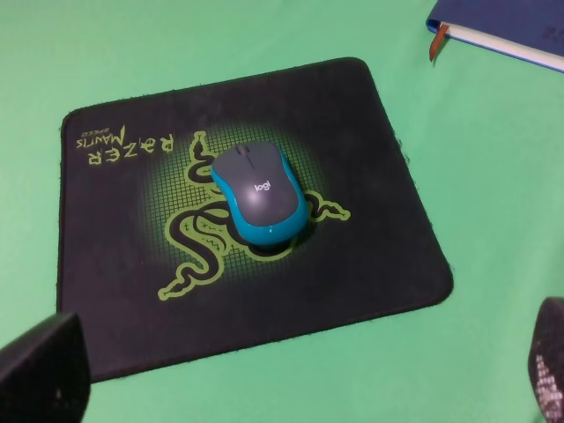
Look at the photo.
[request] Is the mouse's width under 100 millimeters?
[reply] Yes
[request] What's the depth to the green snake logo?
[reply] About 392 millimeters
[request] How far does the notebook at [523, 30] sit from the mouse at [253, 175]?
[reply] About 271 millimeters
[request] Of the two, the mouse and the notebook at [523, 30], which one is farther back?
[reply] The notebook
